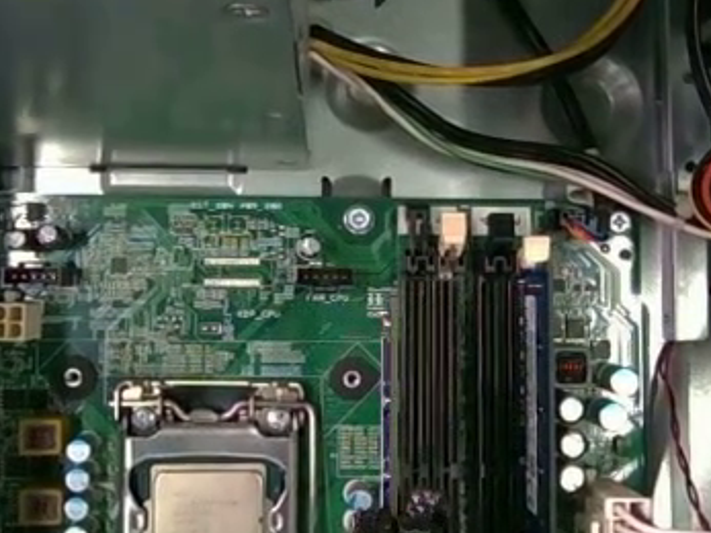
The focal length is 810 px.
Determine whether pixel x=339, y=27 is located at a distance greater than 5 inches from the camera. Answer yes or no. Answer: Yes
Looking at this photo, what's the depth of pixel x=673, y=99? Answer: About 9.2 inches
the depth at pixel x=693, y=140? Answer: About 9.1 inches
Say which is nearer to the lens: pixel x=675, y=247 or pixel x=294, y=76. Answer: Pixel x=294, y=76
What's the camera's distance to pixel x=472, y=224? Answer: About 8.8 inches
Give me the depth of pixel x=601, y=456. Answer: About 8.6 inches
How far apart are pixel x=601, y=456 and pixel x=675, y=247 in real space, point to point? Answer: About 2.5 inches
